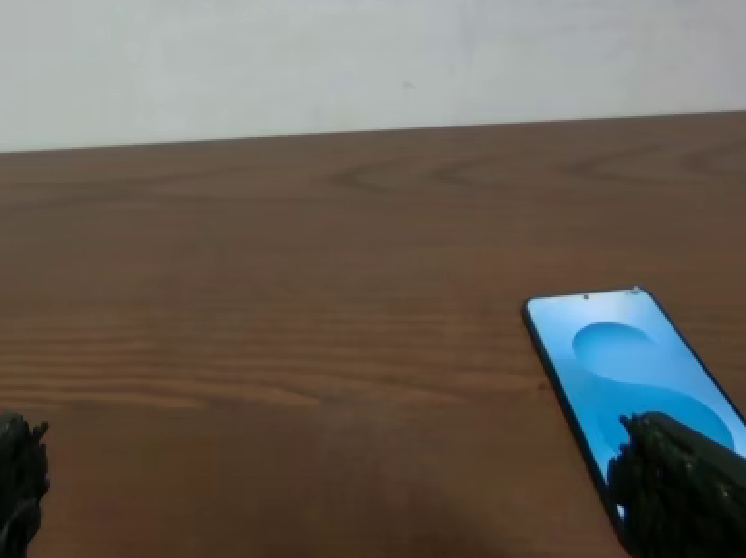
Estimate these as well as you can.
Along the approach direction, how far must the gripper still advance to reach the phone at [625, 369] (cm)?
17.7
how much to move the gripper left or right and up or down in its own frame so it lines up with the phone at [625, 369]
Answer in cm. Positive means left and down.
(-15.0, 12.7)
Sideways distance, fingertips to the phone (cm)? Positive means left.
-15.0
